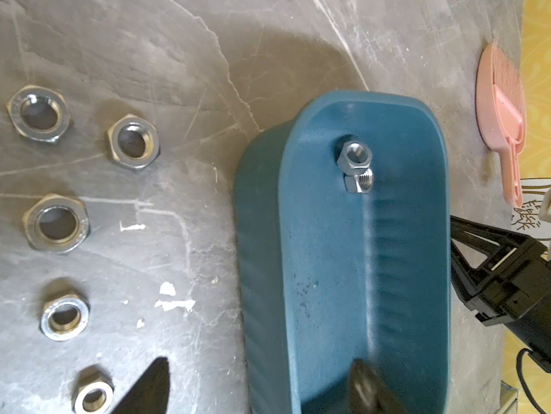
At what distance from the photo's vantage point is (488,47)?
0.427 m

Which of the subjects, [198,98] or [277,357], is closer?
[277,357]

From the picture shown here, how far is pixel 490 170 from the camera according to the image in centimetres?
47.2

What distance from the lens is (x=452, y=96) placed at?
0.384 metres

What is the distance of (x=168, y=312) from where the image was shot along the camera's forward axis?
16.8 cm

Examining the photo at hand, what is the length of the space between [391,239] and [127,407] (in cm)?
23.7

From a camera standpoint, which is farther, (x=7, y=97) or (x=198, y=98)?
(x=198, y=98)

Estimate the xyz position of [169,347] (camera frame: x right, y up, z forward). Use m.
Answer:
(-0.062, -0.077, 0.170)

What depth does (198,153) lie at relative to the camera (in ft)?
0.579

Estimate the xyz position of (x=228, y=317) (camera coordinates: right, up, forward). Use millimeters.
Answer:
(-32, -67, 194)

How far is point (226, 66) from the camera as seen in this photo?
0.186 meters

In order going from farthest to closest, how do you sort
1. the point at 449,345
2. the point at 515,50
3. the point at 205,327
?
the point at 515,50
the point at 449,345
the point at 205,327

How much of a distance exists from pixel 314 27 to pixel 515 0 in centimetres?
49.3

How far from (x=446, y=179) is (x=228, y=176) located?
6.33 inches

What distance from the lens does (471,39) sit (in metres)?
0.412

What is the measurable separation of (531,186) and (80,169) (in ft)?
2.381

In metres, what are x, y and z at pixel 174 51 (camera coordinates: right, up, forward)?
(-0.058, 0.082, 0.165)

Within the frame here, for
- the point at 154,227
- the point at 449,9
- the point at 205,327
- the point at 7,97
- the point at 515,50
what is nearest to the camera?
the point at 7,97

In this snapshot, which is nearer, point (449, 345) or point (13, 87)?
point (13, 87)

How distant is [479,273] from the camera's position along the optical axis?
288mm

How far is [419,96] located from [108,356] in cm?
35.5

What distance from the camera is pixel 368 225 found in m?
0.274

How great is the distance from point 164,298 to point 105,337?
3.3cm
